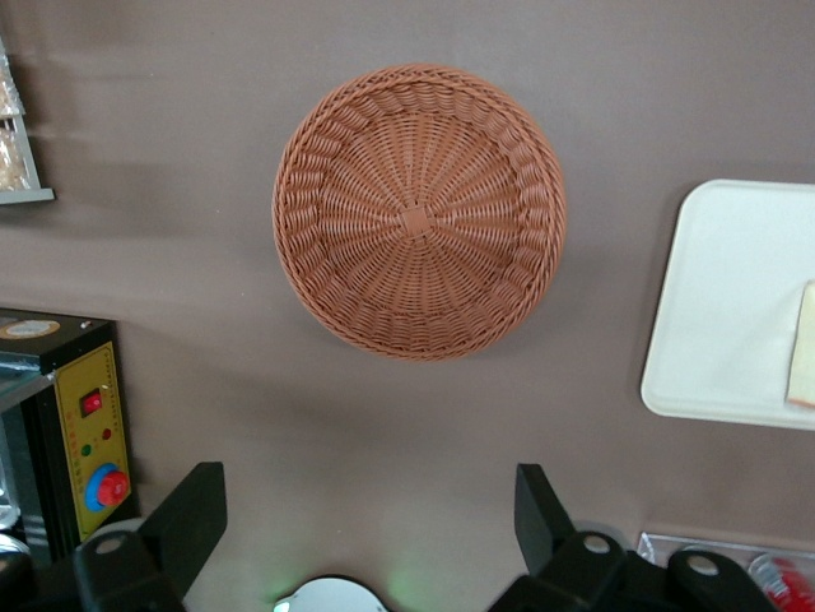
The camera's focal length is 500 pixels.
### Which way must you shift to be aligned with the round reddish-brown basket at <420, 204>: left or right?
right

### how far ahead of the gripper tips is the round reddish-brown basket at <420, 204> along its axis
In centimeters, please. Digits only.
38.3

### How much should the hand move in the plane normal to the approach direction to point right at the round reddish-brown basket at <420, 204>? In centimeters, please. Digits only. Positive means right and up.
[2.5, 10.5]

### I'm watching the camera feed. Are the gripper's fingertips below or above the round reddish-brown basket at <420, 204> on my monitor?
below

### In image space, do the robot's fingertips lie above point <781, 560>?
yes

